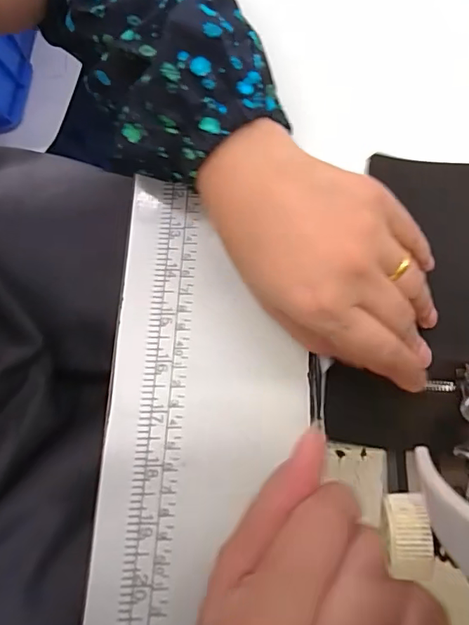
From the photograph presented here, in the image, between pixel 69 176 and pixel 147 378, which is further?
pixel 69 176

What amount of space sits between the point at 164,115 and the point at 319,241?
0.335ft

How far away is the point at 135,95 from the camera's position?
0.224m

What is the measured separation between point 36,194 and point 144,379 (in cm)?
24.4

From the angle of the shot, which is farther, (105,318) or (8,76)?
(8,76)

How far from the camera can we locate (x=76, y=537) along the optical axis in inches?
17.96

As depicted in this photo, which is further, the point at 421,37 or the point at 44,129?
the point at 44,129

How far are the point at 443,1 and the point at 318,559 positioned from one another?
43.0 cm

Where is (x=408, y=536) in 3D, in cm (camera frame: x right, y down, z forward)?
(5.1, 5.8, 15.2)

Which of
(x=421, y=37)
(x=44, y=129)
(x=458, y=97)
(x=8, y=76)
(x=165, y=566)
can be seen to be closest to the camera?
(x=165, y=566)

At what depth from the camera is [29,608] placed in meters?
0.476

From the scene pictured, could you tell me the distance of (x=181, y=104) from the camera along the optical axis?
218 mm

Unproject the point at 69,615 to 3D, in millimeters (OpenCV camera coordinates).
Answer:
(-118, 212, 477)

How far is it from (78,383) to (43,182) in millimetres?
188

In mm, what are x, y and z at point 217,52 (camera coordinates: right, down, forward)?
(-10, -132, 211)

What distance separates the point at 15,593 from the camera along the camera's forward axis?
1.547 feet

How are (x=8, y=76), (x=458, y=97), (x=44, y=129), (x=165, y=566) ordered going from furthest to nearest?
(x=44, y=129) → (x=8, y=76) → (x=458, y=97) → (x=165, y=566)

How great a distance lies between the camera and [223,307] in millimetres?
293

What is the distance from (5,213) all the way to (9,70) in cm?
34.1

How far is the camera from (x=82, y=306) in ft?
1.301

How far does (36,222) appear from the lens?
16.37 inches

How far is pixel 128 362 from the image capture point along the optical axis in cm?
29.7

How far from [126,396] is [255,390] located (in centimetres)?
7.2
